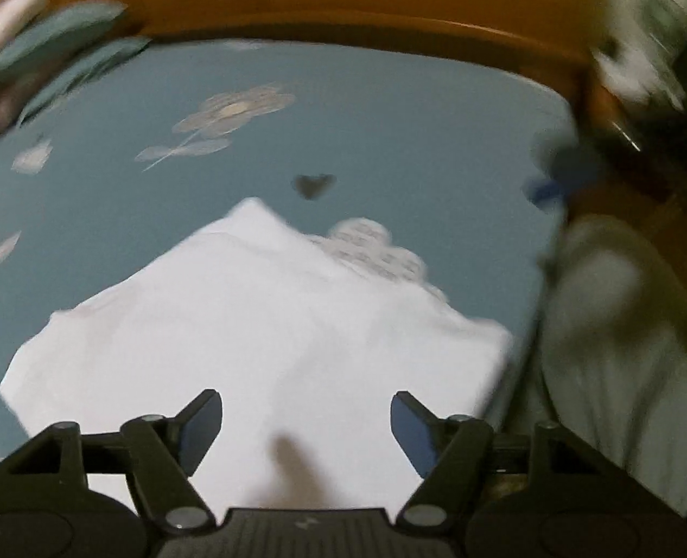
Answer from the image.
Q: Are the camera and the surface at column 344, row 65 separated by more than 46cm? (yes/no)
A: yes
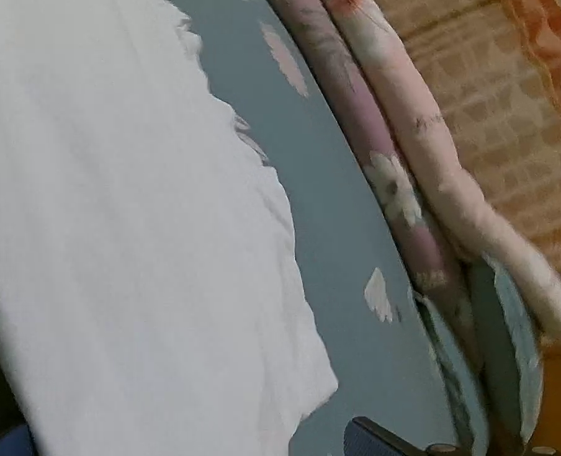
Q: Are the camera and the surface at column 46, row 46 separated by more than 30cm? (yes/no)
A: no
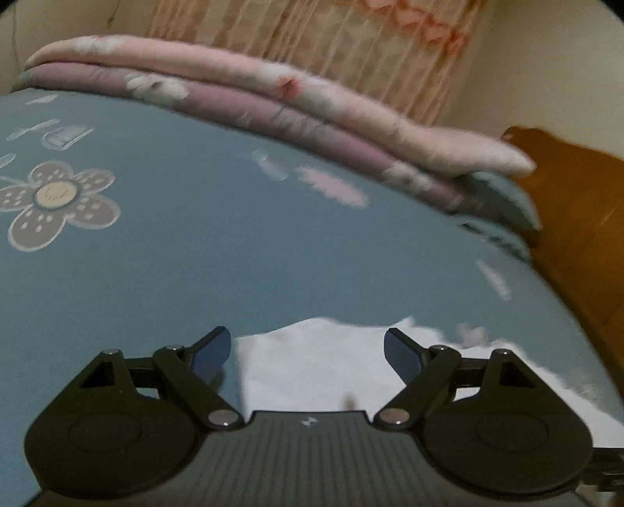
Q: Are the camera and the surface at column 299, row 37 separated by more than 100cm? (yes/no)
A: yes
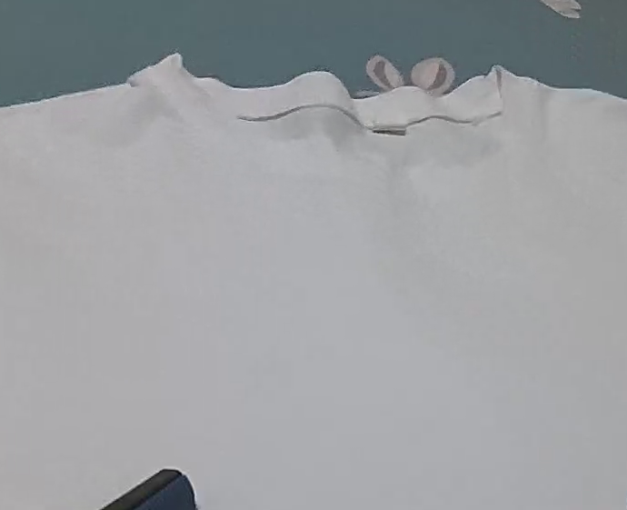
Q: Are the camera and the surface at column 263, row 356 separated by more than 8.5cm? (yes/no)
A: yes
